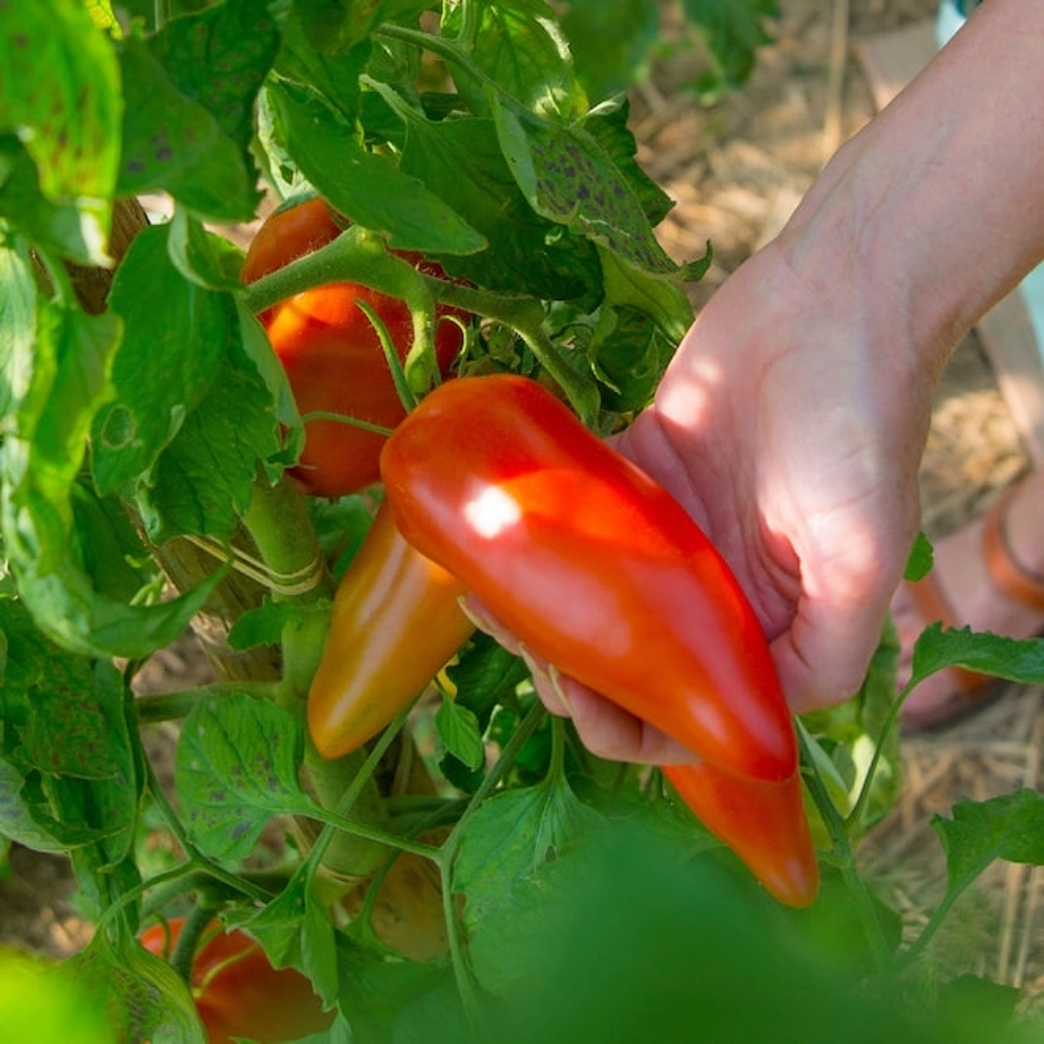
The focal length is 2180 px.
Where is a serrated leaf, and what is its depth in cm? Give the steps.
Position in the image: (155, 359)
Opposite edges: (121, 489), (168, 230)
Span in the image = sqrt((168 - 121)^2 + (489 - 230)^2) = 263 px
True span: about 5.9 cm
Depth = focal length * true span / span in the image = 2180 * 5.9 / 263 = 48.9 cm
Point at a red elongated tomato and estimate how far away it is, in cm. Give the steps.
Position in the image: (590, 565)
Opposite edges: (419, 407), (796, 758)
Span in the image = sqrt((796 - 419)^2 + (758 - 407)^2) = 515 px
True span: about 12.9 cm
Depth = focal length * true span / span in the image = 2180 * 12.9 / 515 = 54.6 cm
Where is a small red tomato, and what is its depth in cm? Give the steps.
Position in the image: (337, 353)
Opposite edges: (306, 201), (366, 483)
Span in the image = sqrt((366 - 306)^2 + (483 - 201)^2) = 288 px
True span: about 7.7 cm
Depth = focal length * true span / span in the image = 2180 * 7.7 / 288 = 58.3 cm
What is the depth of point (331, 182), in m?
0.490
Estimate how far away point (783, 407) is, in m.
0.609
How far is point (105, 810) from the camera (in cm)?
60.1
